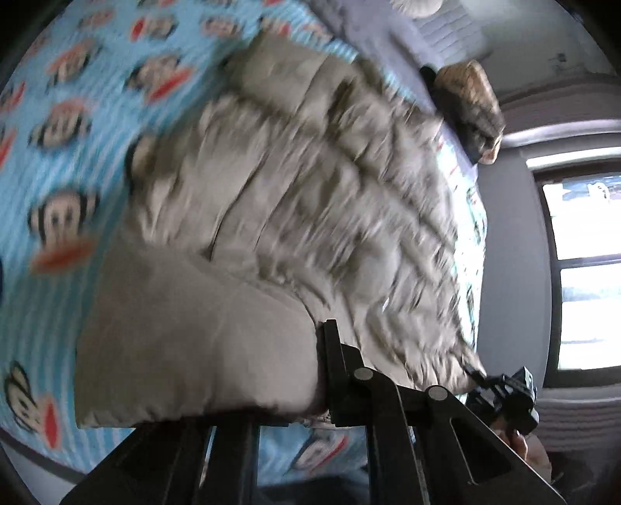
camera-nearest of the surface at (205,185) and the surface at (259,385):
The surface at (259,385).
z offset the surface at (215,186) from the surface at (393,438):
12.5 centimetres.
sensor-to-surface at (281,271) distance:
20.3 centimetres.
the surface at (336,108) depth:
26.8 centimetres.
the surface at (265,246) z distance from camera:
19.9 centimetres.
